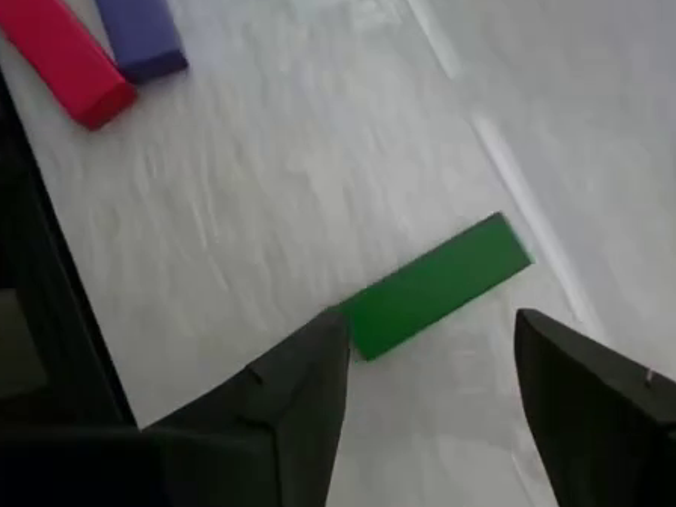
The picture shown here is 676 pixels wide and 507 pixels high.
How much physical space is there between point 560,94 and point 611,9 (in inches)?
1.95

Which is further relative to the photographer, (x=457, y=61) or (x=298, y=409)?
(x=457, y=61)

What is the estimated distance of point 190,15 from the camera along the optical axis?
0.719 feet

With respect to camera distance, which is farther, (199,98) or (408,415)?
(199,98)

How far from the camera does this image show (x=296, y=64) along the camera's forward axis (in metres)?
0.214

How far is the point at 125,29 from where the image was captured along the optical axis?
20.2 cm

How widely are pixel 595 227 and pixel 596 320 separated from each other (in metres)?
0.039

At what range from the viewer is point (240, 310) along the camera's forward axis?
0.201m

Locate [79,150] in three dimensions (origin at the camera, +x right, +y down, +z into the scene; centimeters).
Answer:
(-10.6, -4.3, 21.3)

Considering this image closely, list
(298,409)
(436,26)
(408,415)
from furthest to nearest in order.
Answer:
(436,26) > (408,415) > (298,409)

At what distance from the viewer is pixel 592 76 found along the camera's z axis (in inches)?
8.10

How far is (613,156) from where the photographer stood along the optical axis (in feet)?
0.658

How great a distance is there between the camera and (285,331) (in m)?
0.199

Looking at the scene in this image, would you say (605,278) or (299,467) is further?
(605,278)

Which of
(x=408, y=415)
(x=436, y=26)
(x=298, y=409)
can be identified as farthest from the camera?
(x=436, y=26)

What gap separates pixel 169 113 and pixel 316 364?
0.561 feet

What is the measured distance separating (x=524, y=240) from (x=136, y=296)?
0.522ft

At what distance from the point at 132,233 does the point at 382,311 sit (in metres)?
0.107

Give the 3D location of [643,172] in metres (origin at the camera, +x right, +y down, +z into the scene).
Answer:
(0.133, -0.035, 0.199)

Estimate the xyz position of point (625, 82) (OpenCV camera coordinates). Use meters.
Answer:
(0.128, -0.077, 0.205)

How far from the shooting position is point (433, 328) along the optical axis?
19.6cm

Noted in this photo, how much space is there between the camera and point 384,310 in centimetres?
18.4

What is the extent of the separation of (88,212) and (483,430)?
0.597 feet
